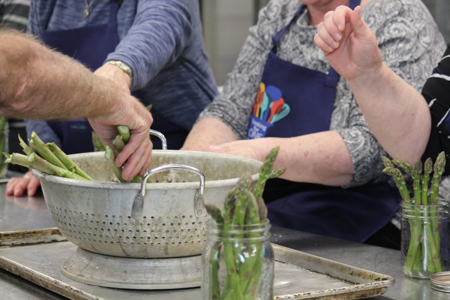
### What depth does the camera see the bundle of asparagus at 420,211 at in metres? Just the number.
1.53

### How far from the camera would you say the colander base is in metres? Just the number.
1.48

### How far does the colander base at 133,272 sit from the metal colander at 155,207 in metres? Just the number.
0.13

### Please tell me the depth of the metal colander as seen from the camera. Answer in metres. Just the number.
1.41

### What's the camera depth reading for the spot at pixel 352,225 in metres? Just the number.
2.05

### the depth at the asparagus spear at 434,201 in metres? Just the number.
1.55

### What is the direct line distance between the asparagus spear at 434,201 and the spot at pixel 352,225 in metres? Just the number.
0.51

### Taking depth into account, what's the distance between the spot at pixel 5,75 and the bundle of asparagus at 420,211 in metres? Just the number.
0.71

